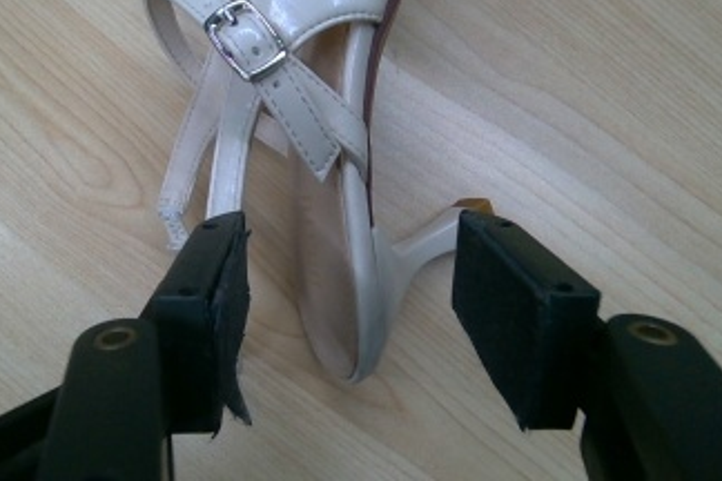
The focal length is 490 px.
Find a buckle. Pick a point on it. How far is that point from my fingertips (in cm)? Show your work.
Where the fingertips would meet: at (349, 250), depth ≈ 11.2 cm
Buckle: at (237, 7), depth ≈ 10.6 cm
Ahead = object depth - fingertip depth = 10.6 - 11.2 = -0.6 cm
Right of the fingertips ≈ -2.5 cm
Down from the fingertips ≈ -5.4 cm
Straight-line distance = √(ahead² + right² + down²) = √((-0.6)² + (-2.5)² + (-5.4)²) = 6.0 cm
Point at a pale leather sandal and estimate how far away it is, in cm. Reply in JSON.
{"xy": [293, 14], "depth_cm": 11.5}
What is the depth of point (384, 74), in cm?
18.3
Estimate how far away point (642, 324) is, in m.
0.069
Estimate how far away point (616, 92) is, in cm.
18.6
